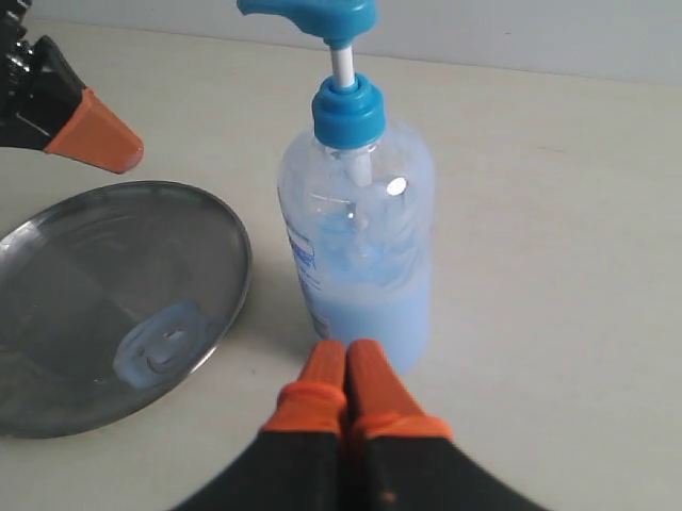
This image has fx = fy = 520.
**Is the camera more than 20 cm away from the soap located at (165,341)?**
Yes.

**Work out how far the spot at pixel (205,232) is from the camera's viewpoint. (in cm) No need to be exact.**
Its depth is about 49 cm.

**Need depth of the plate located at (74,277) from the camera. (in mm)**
Approximately 481 mm.

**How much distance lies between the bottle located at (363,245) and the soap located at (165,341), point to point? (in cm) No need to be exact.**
It comes to 23 cm.

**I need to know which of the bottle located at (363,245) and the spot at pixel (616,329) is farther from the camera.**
The spot at pixel (616,329) is farther.

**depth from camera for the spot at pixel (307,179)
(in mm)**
Somewhere near 264 mm.

